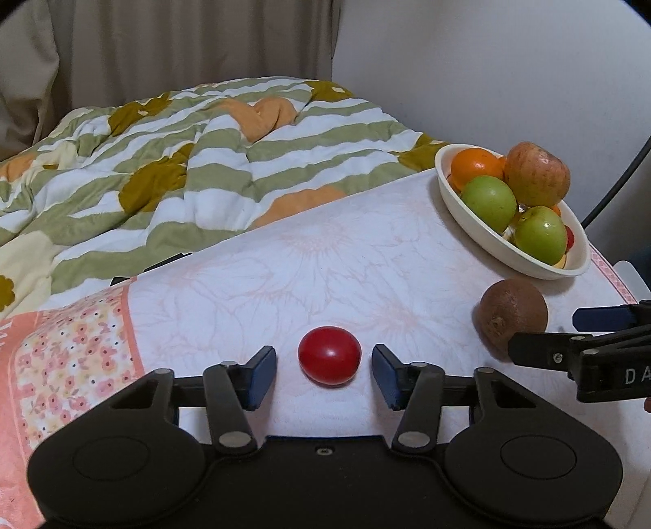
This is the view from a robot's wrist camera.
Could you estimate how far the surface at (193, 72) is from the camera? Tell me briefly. Roughly 0.901 m.
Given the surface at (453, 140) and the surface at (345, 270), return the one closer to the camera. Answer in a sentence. The surface at (345, 270) sits closer.
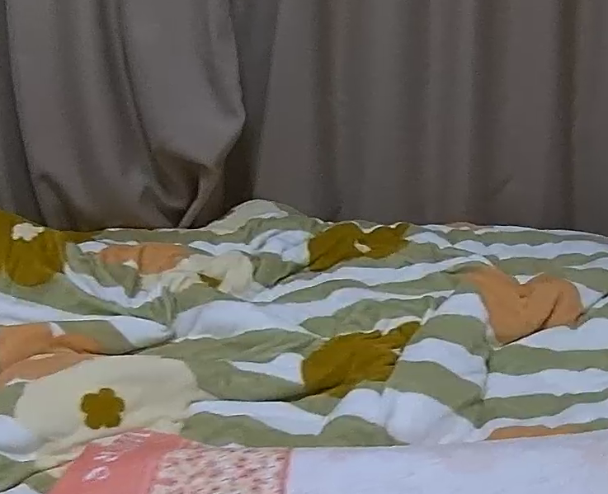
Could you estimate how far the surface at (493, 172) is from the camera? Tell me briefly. Roughly 1.530 m.
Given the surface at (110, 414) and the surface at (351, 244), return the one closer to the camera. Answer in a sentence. The surface at (110, 414) sits closer.
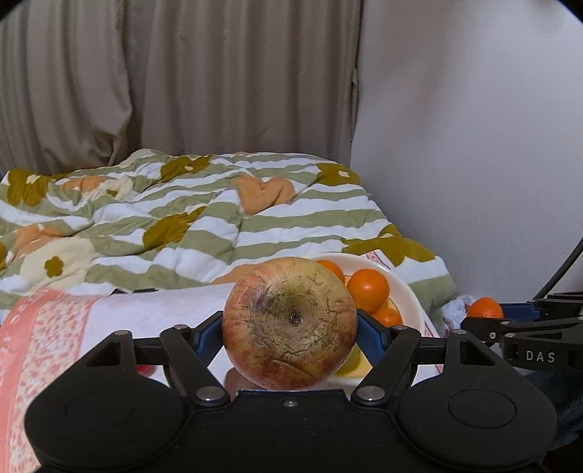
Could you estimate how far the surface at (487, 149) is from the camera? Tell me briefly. Roughly 0.569 m.
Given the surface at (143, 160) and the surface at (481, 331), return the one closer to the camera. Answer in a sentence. The surface at (481, 331) sits closer.
